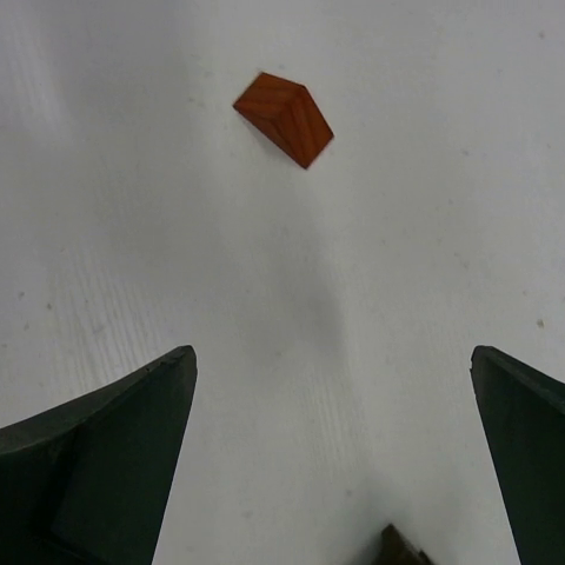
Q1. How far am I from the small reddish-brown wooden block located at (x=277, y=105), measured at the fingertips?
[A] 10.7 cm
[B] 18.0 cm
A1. [B] 18.0 cm

